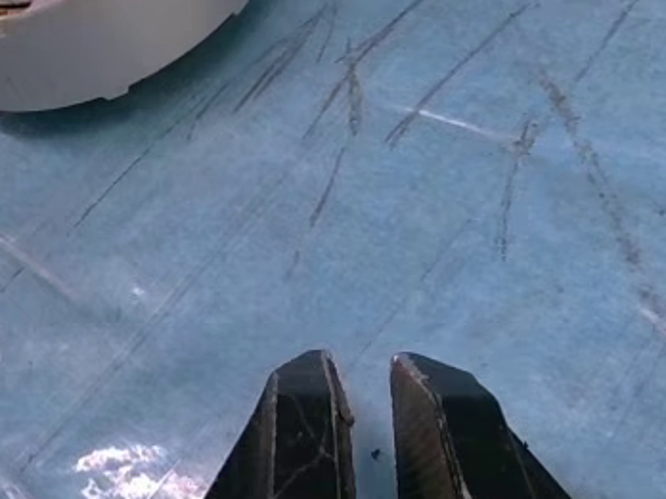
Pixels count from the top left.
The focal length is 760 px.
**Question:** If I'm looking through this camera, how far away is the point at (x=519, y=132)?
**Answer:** 146 mm

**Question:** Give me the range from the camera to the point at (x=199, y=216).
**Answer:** 152 mm

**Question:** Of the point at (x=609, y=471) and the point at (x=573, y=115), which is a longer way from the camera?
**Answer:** the point at (x=573, y=115)

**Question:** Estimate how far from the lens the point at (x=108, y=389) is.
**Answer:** 132 mm

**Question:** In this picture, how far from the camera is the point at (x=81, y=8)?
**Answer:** 157 mm

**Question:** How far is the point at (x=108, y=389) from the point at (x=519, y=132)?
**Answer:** 89 mm

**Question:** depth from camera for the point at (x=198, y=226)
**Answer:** 150 mm

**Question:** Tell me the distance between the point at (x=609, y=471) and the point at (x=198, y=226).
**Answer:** 86 mm

